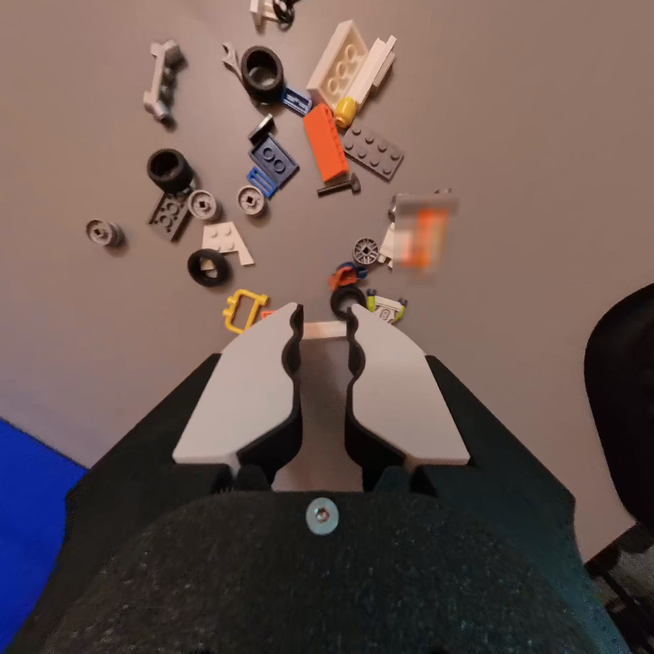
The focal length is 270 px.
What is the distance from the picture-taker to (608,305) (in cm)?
16.8

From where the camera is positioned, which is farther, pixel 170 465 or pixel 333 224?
pixel 333 224

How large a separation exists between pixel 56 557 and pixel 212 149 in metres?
0.232

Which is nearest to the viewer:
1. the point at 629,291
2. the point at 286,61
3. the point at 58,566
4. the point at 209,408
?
the point at 58,566

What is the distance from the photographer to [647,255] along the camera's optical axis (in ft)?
0.530

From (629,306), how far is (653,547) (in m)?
1.781

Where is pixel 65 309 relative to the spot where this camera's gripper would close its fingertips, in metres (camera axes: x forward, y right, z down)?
(0.025, -0.159, -0.002)

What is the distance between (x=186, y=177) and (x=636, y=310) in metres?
0.263

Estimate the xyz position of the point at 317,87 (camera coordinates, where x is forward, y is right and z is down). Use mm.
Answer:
(133, -5, -116)

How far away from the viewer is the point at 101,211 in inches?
6.15

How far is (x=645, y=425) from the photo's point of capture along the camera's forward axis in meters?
0.164

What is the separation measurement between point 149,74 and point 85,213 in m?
0.081

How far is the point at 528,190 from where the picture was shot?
15.4cm

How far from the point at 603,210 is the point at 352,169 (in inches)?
5.71

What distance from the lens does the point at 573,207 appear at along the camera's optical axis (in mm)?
156

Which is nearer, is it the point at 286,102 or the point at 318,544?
the point at 318,544

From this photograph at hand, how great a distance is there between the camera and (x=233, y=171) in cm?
15.2

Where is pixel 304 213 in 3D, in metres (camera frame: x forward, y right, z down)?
(0.157, -0.013, -0.065)

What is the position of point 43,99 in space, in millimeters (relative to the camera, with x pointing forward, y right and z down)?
(144, -149, -120)

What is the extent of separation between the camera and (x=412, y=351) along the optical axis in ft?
0.316

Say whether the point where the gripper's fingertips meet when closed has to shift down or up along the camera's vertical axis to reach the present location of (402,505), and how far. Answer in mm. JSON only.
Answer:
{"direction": "down", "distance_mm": 42}

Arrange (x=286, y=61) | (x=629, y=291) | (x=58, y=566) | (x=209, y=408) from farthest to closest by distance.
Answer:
1. (x=629, y=291)
2. (x=286, y=61)
3. (x=209, y=408)
4. (x=58, y=566)

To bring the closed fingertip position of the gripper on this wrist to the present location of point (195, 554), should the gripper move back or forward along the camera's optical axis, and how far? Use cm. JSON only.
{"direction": "back", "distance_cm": 10.0}

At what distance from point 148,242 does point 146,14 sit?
0.109 metres

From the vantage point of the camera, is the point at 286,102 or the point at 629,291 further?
the point at 629,291

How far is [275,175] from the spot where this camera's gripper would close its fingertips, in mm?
80

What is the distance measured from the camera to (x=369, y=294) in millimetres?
164
